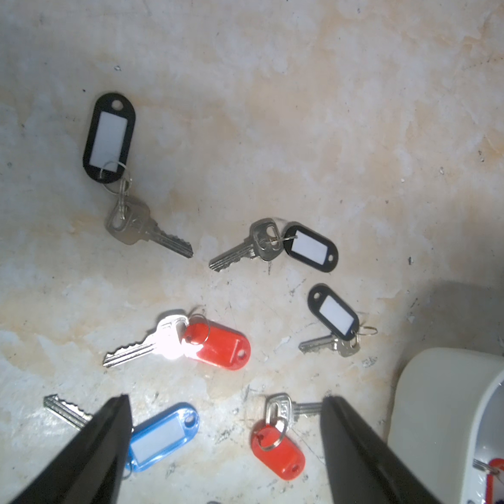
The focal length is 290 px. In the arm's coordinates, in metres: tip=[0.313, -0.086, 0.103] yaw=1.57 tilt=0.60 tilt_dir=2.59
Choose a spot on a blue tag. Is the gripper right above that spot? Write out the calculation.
Blue tag: pixel (157, 438)
Where the gripper would land: (188, 339)
Gap right in the image ≈ -0.018 m
Gap up in the image ≈ -0.055 m
Image right, in the arm's axes = (cos(yaw), sin(yaw)) = (cos(1.57), sin(1.57)) = (0.001, 1.000)
Image up, in the arm's axes = (-sin(yaw), cos(yaw)) = (-1.000, 0.001)
Move = gap right × image right + gap up × image up = -0.018 × (0.001, 1.000) + (-0.055) × (-1.000, 0.001) = (0.055, -0.018) m
Goal = tip + move = (0.313, -0.086) + (0.055, -0.018) = (0.368, -0.104) m
Distance to move = √(0.055² + (-0.018)²) = 0.058 m
Lined up (within 0.02 m)? 0.058 ≥ 0.02, so no
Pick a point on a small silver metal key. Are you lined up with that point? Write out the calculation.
Small silver metal key: pixel (134, 227)
Where the gripper would land: (188, 339)
Gap right in the image ≈ -0.031 m
Gap up in the image ≈ 0.063 m
Image right, in the arm's axes = (cos(yaw), sin(yaw)) = (cos(1.57), sin(1.57)) = (0.001, 1.000)
Image up, in the arm's axes = (-sin(yaw), cos(yaw)) = (-1.000, 0.001)
Move = gap right × image right + gap up × image up = -0.031 × (0.001, 1.000) + 0.063 × (-1.000, 0.001) = (-0.063, -0.031) m
Goal = tip + move = (0.313, -0.086) + (-0.063, -0.031) = (0.250, -0.117) m
Distance to move = √((-0.063)² + (-0.031)²) = 0.070 m
Lined up (within 0.02 m)? 0.070 ≥ 0.02, so no
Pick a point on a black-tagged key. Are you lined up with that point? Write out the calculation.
Black-tagged key: pixel (329, 308)
Where the gripper would land: (188, 339)
Gap right in the image ≈ 0.103 m
Gap up in the image ≈ 0.011 m
Image right, in the arm's axes = (cos(yaw), sin(yaw)) = (cos(1.57), sin(1.57)) = (0.001, 1.000)
Image up, in the arm's axes = (-sin(yaw), cos(yaw)) = (-1.000, 0.001)
Move = gap right × image right + gap up × image up = 0.103 × (0.001, 1.000) + 0.011 × (-1.000, 0.001) = (-0.011, 0.103) m
Goal = tip + move = (0.313, -0.086) + (-0.011, 0.103) = (0.302, 0.017) m
Distance to move = √((-0.011)² + 0.103²) = 0.104 m
Lined up (within 0.02 m)? 0.104 ≥ 0.02, so no
